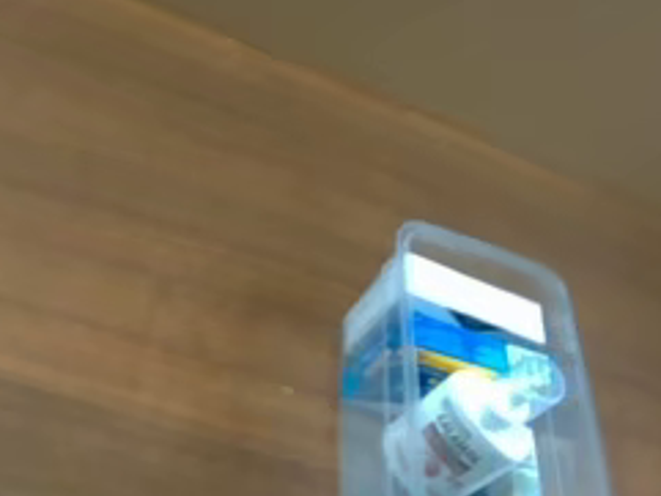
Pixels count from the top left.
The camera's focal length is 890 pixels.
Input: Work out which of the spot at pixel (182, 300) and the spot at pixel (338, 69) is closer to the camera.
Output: the spot at pixel (182, 300)
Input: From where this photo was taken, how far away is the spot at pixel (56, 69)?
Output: 66.2 centimetres
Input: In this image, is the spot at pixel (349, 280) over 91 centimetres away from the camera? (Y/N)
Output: N
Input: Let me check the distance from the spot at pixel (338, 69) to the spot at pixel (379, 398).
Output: 36.4 centimetres
